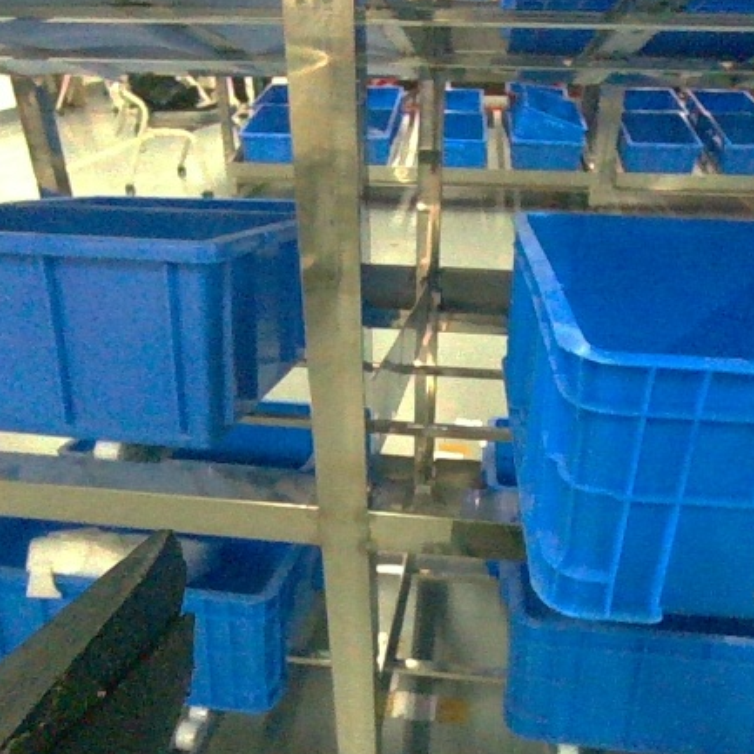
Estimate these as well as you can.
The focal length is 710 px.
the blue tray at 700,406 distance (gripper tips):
26.4 centimetres.
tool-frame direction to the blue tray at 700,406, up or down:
Down.
